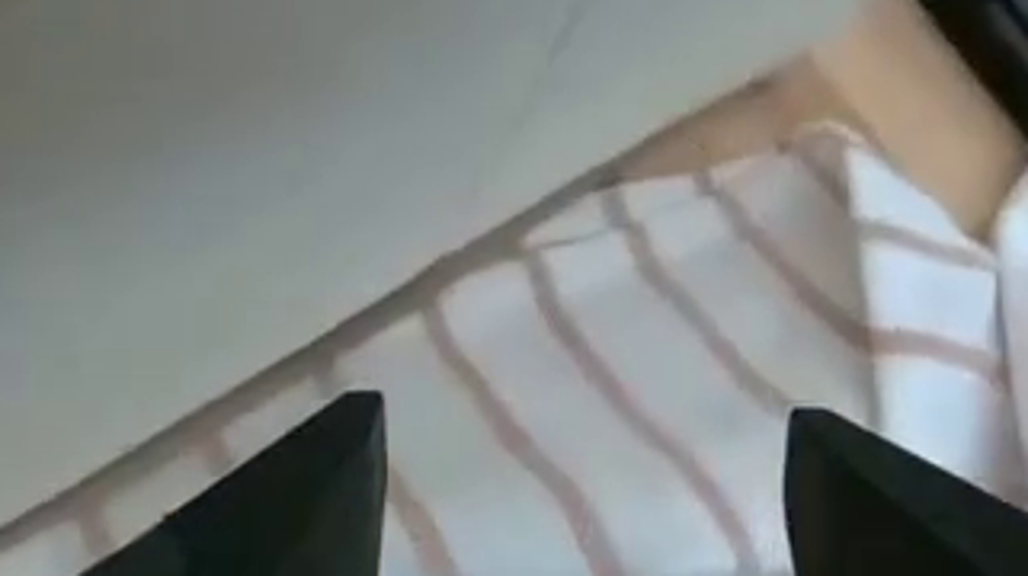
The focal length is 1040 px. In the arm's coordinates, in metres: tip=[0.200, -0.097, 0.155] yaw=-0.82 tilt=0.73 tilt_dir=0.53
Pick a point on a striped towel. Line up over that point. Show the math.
Striped towel: pixel (747, 420)
Where the gripper would land: (418, 552)
Gap right in the image ~ 0.086 m
Gap up in the image ~ 0.035 m
Image right, in the arm's axes = (cos(yaw), sin(yaw)) = (cos(-0.82), sin(-0.82)) = (0.682, -0.731)
Image up, in the arm's axes = (-sin(yaw), cos(yaw)) = (0.731, 0.682)
Move = gap right * image right + gap up * image up = 0.086 * (0.682, -0.731) + 0.035 * (0.731, 0.682) = (0.084, -0.039) m
Target = tip + move = (0.200, -0.097) + (0.084, -0.039) = (0.284, -0.136) m
Distance to move = sqrt(0.084**2 + (-0.039)**2) = 0.093 m
Lined up already (within 0.02 m)? 0.093 >= 0.02, so no
